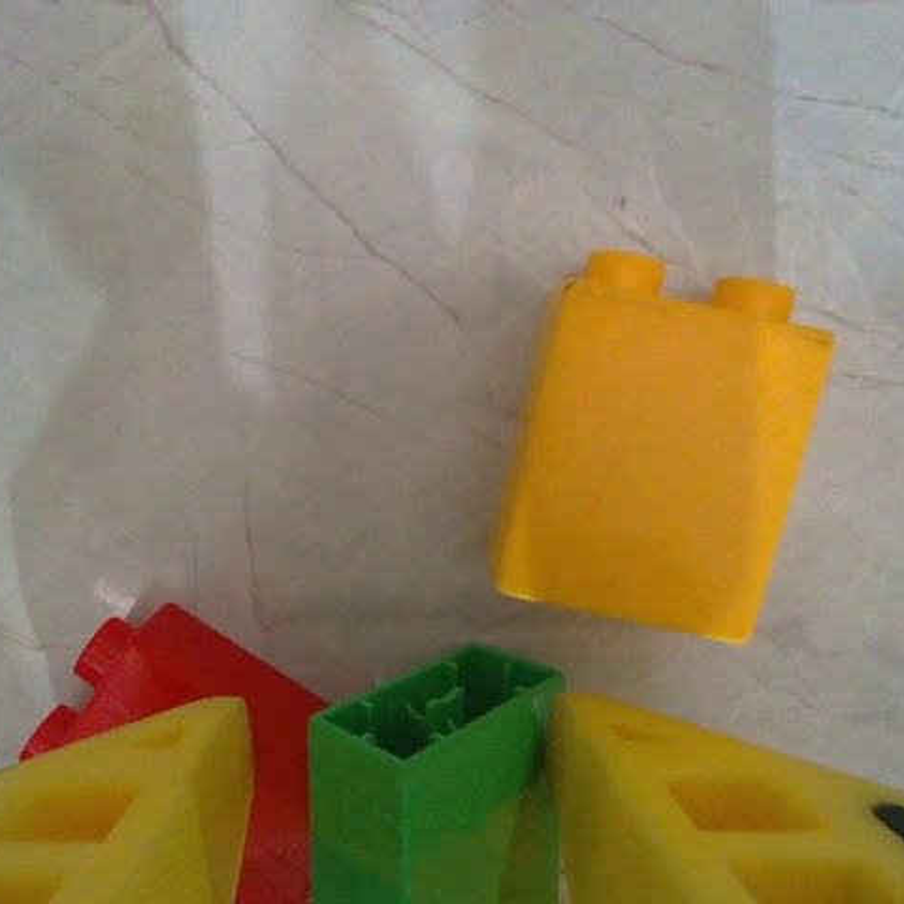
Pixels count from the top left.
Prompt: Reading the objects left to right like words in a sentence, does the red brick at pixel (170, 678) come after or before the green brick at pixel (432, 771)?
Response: Before

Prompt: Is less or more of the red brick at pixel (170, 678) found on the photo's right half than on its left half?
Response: Less

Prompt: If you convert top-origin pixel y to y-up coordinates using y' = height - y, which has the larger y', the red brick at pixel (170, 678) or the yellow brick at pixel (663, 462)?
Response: The yellow brick

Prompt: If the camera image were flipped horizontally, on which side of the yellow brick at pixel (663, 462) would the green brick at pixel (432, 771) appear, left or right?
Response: Right

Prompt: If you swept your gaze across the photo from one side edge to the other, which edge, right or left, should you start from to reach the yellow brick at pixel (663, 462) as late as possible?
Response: Left

